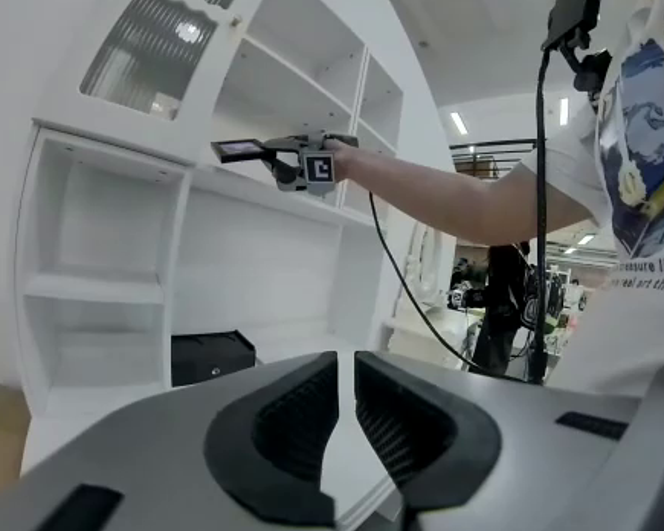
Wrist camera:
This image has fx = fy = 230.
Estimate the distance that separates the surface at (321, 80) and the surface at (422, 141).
99.8 cm.
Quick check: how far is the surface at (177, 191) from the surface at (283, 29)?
68.6 cm.
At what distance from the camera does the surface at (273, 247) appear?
77.8 cm.
